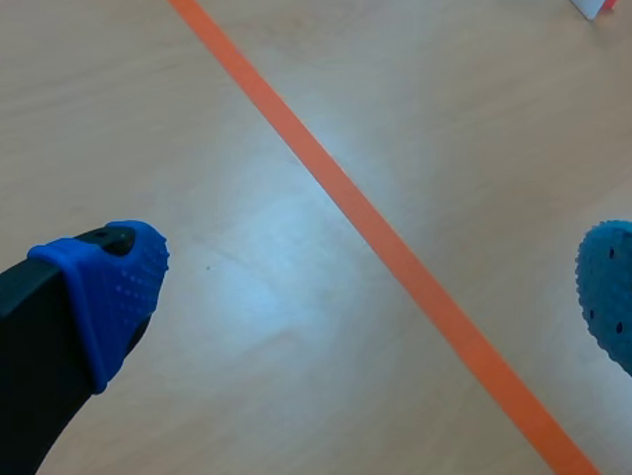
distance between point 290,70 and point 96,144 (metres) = 0.143
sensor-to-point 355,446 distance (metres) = 0.273
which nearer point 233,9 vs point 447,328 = point 447,328
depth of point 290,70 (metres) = 0.394
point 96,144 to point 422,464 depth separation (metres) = 0.075
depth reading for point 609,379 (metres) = 0.301
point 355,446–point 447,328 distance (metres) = 0.083
